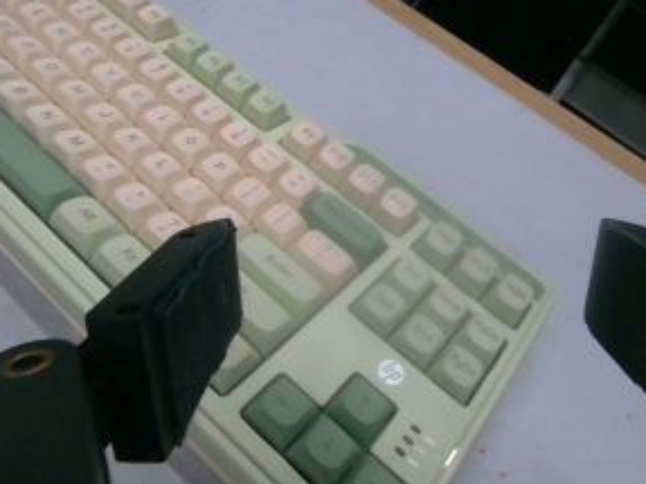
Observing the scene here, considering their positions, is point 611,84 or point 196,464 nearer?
point 196,464

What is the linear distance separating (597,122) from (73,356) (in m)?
1.744

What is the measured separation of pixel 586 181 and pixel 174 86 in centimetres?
30.0

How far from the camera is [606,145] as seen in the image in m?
0.444

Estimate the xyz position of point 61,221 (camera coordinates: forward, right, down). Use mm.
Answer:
(186, -93, -7)

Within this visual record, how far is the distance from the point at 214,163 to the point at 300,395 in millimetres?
109

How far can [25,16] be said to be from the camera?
0.833 feet

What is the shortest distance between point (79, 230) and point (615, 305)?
171mm

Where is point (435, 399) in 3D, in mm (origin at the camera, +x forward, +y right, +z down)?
(177, 42, 58)

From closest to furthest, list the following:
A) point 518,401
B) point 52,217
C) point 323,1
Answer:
point 52,217, point 518,401, point 323,1

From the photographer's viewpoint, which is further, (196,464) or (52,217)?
(52,217)

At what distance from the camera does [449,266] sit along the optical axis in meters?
0.216

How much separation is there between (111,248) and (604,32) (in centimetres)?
162.2

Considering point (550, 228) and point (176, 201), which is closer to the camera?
point (176, 201)

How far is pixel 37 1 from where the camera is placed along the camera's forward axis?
0.267m

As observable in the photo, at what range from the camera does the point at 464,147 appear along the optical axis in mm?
343

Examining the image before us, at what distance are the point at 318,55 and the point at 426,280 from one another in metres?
0.238

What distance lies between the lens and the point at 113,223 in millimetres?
188

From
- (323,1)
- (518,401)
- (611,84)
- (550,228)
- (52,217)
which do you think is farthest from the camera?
(611,84)

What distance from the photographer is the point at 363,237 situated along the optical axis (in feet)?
0.682

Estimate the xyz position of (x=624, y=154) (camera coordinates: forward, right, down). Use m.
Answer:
(0.425, 0.280, -0.082)

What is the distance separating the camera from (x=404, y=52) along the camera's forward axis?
1.361 ft

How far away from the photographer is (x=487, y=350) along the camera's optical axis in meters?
0.186
